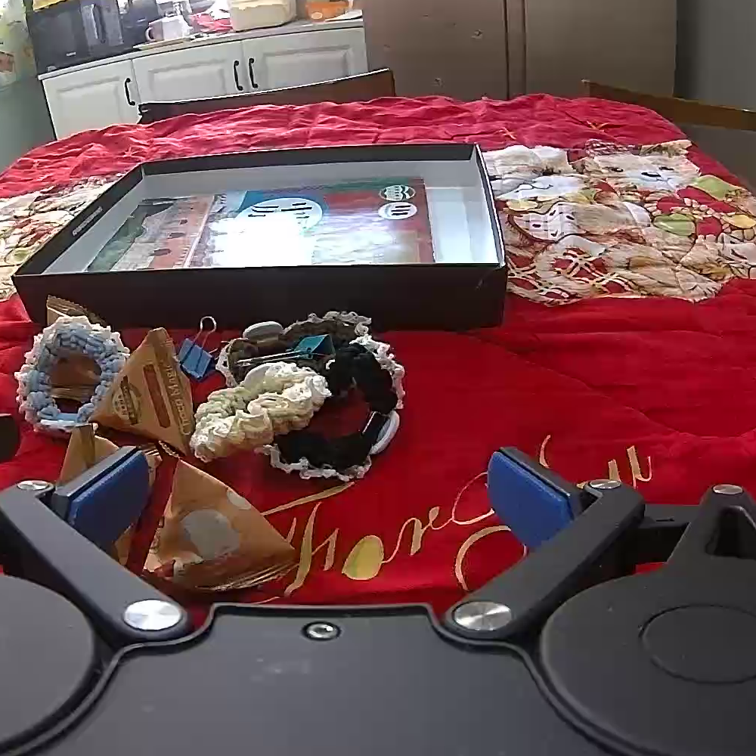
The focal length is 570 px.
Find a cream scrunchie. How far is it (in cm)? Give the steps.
Pixel: (279, 397)
Opposite edges: (191, 437), (323, 378)
Span in pixels = sqrt((323 - 191)^2 + (437 - 378)^2) = 145 px
Actual span ≈ 6.2 cm
Depth = focal length * actual span / span in pixels = 570 * 6.2 / 145 = 24.4 cm
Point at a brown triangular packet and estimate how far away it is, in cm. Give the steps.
Pixel: (149, 400)
Opposite edges: (139, 435), (171, 340)
Span in pixels = sqrt((171 - 139)^2 + (435 - 340)^2) = 100 px
Actual span ≈ 4.7 cm
Depth = focal length * actual span / span in pixels = 570 * 4.7 / 100 = 26.8 cm
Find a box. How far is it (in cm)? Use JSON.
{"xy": [233, 236], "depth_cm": 43.0}
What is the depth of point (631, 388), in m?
0.247
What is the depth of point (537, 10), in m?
1.277
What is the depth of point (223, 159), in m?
0.502
